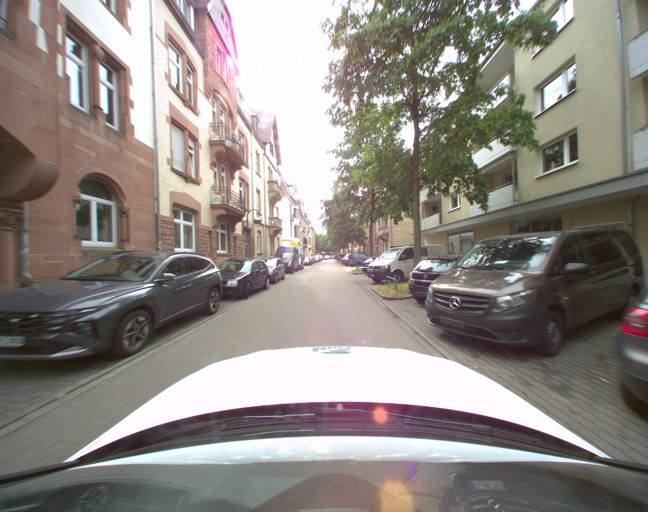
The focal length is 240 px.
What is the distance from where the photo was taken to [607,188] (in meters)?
7.16

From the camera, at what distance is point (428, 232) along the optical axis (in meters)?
20.3

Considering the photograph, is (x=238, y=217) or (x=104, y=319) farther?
(x=238, y=217)

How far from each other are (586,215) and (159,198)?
1634 cm

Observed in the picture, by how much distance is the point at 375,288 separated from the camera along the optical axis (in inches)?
412

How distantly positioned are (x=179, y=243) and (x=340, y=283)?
818 centimetres

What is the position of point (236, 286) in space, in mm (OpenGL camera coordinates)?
(-3207, -1091, -8435)

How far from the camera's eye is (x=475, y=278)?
3984 mm

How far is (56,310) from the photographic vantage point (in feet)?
10.4

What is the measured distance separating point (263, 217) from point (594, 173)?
2216cm

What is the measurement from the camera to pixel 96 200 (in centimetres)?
721

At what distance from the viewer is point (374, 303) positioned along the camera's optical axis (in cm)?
779

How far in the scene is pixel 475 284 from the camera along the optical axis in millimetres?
3856

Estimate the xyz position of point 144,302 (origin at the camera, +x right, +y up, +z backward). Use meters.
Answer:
(-3.11, -0.80, -4.10)

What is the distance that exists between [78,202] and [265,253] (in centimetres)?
1792

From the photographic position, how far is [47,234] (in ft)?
18.6

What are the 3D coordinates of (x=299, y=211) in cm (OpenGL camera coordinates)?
(-608, 899, -5132)

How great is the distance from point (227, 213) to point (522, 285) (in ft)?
49.5

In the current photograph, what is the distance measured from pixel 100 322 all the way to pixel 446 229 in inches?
711

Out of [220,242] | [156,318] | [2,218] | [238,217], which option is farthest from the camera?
[238,217]

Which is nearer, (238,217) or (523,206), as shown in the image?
(523,206)

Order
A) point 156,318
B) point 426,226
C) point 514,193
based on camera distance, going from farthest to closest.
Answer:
1. point 426,226
2. point 514,193
3. point 156,318

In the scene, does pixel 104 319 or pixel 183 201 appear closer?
pixel 104 319
